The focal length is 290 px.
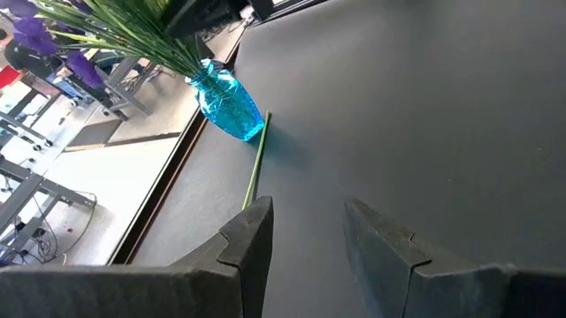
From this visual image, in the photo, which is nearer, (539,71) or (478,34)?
(539,71)

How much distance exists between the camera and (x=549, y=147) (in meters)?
0.229

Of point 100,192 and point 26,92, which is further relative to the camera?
point 26,92

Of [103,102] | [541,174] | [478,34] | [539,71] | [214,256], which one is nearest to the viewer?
[214,256]

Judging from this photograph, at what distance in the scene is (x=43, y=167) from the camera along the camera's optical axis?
13.360ft

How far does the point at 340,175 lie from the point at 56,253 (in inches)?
131.10

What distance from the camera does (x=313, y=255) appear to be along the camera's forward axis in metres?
0.284

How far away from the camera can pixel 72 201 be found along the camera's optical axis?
3.043 meters

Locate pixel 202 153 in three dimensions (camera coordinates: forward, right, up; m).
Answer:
(0.511, -0.148, 0.015)

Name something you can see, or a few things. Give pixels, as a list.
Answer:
- blue glass vase (228, 102)

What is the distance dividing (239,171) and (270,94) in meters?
0.157

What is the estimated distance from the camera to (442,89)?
31.5 centimetres

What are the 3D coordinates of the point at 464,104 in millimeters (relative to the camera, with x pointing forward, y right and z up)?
(290, 184, 58)

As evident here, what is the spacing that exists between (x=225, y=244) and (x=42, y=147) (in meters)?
5.424

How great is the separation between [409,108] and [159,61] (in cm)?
30.6

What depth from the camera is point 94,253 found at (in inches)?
91.59

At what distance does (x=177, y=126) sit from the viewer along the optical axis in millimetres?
2849

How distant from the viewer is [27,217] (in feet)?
9.461
